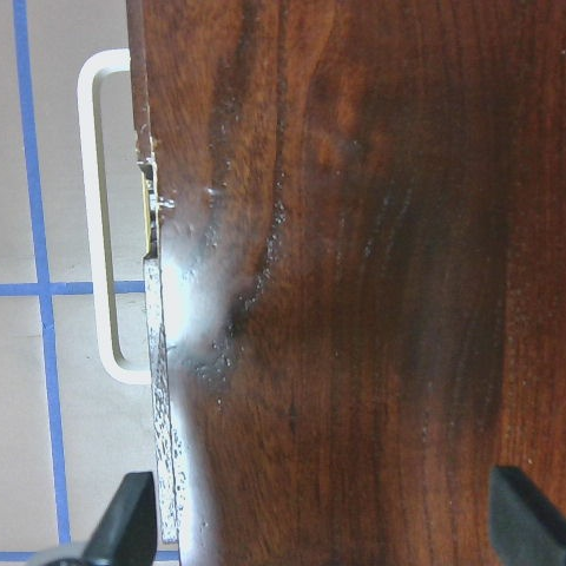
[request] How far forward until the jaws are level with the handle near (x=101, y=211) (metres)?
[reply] roughly 0.127 m
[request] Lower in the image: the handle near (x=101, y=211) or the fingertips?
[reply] the fingertips
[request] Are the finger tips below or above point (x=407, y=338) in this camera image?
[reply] below
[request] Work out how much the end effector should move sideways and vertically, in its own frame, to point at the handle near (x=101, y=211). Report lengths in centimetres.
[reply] left 10.2 cm, up 8.1 cm
